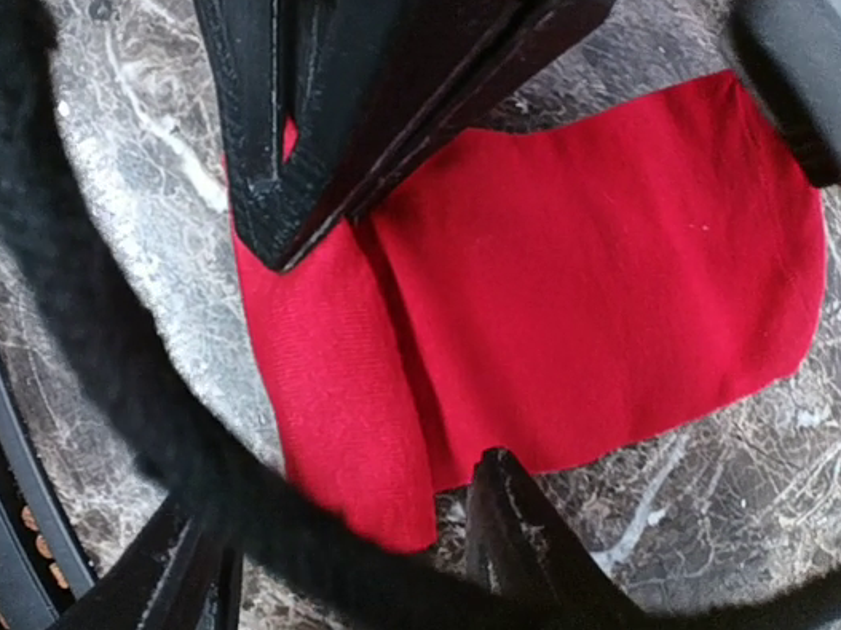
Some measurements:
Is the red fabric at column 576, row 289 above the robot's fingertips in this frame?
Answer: yep
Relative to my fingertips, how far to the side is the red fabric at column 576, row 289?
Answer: right by 5.1 cm
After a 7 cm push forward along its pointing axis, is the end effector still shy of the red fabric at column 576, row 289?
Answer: nope
